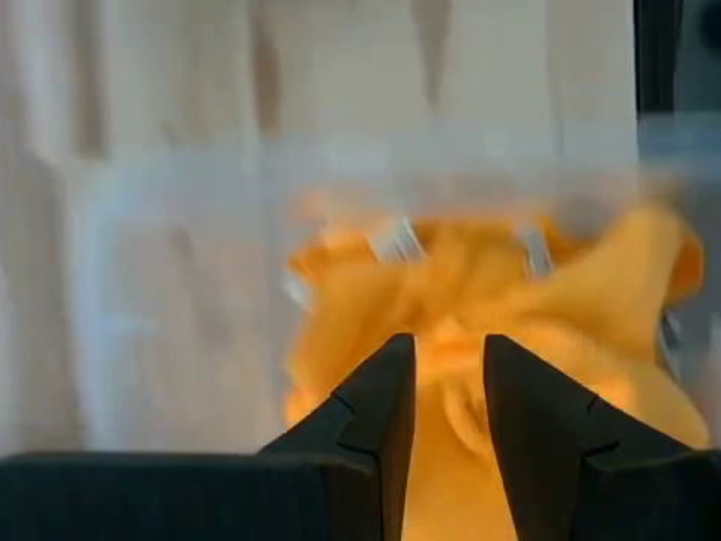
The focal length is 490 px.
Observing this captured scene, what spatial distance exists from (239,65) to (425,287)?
7.18 inches

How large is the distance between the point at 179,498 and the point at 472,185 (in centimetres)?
27.2

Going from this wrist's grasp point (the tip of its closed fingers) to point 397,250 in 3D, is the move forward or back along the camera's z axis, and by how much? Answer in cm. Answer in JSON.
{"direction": "forward", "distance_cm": 10.6}

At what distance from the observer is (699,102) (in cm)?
27.2

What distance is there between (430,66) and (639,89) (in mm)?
126

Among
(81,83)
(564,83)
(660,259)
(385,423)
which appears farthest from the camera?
(81,83)

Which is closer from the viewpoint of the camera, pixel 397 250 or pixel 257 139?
pixel 397 250

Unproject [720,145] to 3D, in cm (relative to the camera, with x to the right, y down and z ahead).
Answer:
(21.8, -7.6, 27.3)

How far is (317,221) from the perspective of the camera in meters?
0.296

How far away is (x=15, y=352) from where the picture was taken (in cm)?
31.6

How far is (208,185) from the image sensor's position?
29.9 centimetres

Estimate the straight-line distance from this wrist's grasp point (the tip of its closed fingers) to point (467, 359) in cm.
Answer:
7.9

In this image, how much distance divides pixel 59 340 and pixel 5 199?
8.9cm

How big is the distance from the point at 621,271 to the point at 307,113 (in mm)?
196

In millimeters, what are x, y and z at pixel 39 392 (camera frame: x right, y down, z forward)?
(-195, 75, 317)

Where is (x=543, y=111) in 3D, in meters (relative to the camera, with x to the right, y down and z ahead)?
(0.109, -0.095, 0.280)

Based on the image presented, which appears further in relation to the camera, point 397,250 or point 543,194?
point 543,194

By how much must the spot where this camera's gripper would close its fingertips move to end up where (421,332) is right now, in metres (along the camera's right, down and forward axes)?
(0.004, 0.006, 0.095)

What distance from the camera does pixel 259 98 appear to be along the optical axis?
0.963 ft

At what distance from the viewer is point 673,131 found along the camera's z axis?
0.275 m

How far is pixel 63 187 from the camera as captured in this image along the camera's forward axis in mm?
306

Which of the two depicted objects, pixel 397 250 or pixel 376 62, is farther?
pixel 376 62

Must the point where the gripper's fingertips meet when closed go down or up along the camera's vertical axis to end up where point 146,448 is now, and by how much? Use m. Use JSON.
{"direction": "down", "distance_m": 0.091}

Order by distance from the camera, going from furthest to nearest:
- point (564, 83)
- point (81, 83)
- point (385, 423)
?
1. point (81, 83)
2. point (564, 83)
3. point (385, 423)

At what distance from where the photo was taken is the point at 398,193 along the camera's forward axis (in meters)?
0.291

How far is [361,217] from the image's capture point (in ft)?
0.963

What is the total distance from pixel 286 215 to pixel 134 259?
0.312 ft
